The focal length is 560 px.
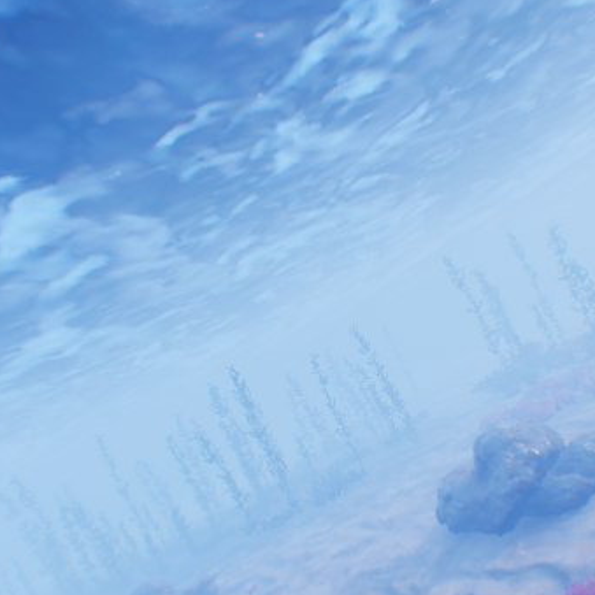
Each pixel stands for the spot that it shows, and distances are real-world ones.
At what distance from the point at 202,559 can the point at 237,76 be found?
24.1 metres

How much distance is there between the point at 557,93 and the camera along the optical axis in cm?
2739

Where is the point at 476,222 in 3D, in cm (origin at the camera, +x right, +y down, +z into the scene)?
(1870, -747, 5765)

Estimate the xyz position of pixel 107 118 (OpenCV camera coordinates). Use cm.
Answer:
(-389, -365, 1350)

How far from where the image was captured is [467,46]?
59.4ft

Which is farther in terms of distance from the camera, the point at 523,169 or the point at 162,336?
the point at 523,169

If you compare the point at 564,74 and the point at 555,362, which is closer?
the point at 564,74

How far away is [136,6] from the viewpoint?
10.9 m

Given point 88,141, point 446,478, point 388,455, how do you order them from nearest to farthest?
point 88,141 → point 446,478 → point 388,455

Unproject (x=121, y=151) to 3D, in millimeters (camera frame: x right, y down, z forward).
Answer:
(-4044, -3314, 14995)

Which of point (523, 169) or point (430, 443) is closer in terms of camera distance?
point (430, 443)

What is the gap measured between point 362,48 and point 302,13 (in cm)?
289

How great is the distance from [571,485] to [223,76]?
495 inches

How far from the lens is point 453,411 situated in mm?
33730

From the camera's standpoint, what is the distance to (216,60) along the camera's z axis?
13275mm

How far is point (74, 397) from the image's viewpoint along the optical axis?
145ft

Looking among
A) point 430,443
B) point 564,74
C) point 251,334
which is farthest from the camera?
point 251,334

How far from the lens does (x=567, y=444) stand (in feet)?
45.7

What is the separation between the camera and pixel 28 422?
4500 centimetres

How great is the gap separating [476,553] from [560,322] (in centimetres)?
4438

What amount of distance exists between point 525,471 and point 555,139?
30.4 meters

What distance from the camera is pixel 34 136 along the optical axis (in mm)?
12962

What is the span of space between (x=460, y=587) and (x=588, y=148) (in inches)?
1786
